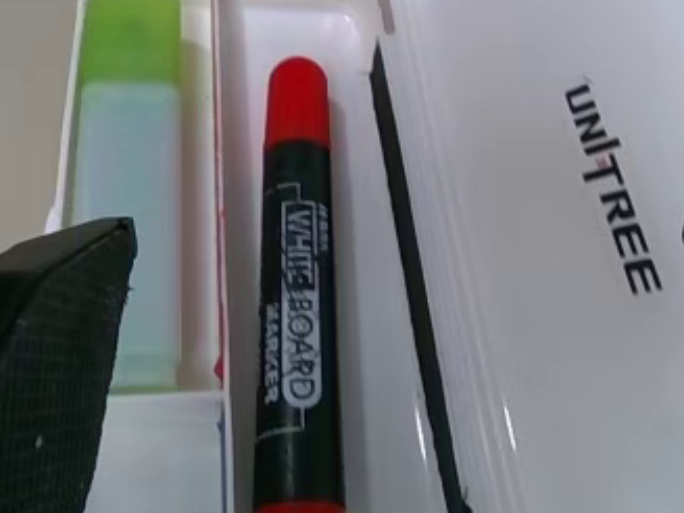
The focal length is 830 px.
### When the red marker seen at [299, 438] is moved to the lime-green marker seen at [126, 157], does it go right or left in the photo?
left

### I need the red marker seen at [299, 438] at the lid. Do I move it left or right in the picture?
left

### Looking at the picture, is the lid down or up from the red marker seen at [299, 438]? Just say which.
up

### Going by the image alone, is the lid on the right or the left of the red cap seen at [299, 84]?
left

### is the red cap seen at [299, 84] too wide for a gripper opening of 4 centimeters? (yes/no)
no

